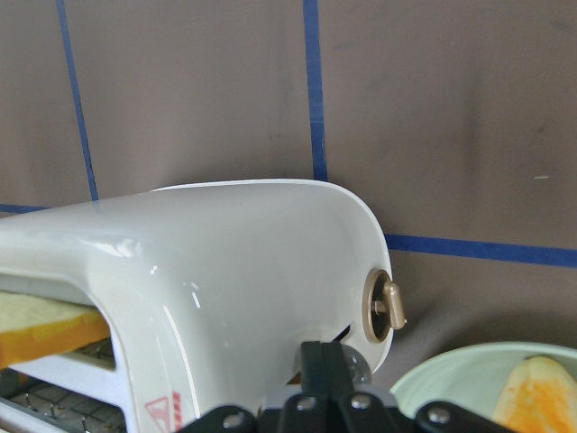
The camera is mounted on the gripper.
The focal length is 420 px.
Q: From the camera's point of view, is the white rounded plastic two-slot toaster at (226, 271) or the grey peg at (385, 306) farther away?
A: the grey peg
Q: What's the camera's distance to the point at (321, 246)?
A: 19.4 centimetres
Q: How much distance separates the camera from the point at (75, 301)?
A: 17.1 centimetres
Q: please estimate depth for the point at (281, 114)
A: 28.1 centimetres
